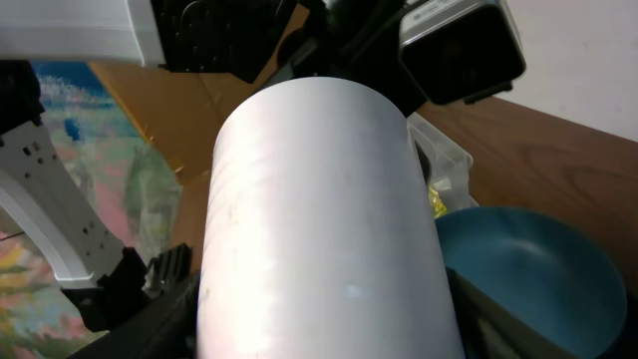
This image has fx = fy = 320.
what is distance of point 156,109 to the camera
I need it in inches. ~33.7 in.
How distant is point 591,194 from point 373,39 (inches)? ~17.2 in.
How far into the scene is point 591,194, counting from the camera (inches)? ~16.6 in.
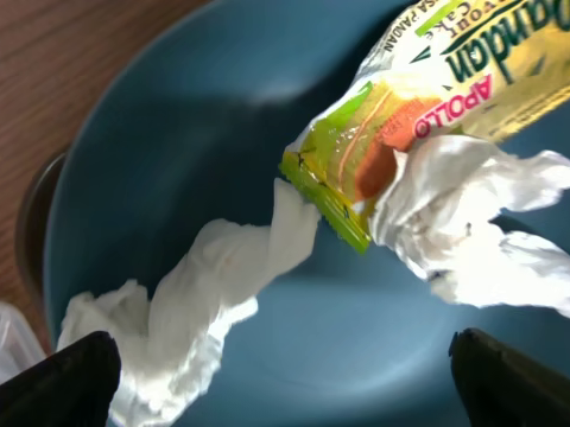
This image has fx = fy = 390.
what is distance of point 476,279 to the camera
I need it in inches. ~5.5 in.
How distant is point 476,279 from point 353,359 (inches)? ~2.6 in.
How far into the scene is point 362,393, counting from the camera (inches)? ~6.7 in.
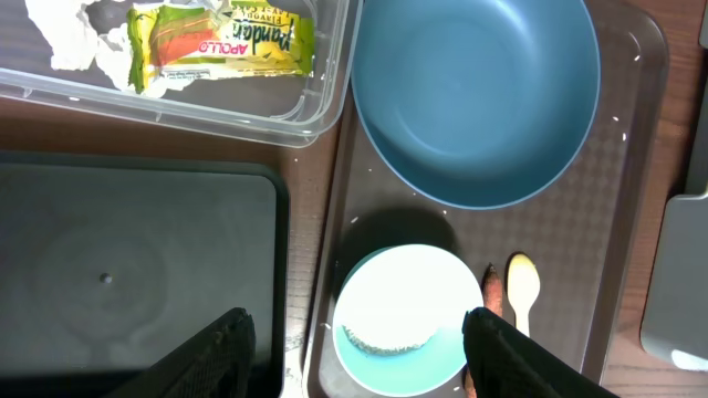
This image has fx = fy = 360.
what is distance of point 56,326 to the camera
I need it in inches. ~10.4 in.
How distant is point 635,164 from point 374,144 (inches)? ~11.1 in.
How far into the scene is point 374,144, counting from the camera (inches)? ~9.9 in.
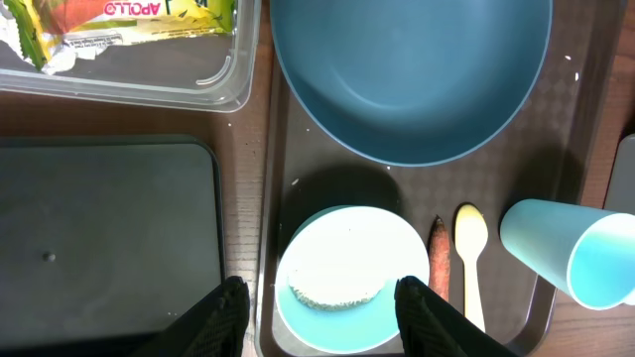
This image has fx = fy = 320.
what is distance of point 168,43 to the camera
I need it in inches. ~9.0 in.
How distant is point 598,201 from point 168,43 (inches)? ~17.0 in.
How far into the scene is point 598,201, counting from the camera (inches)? ~13.1 in.
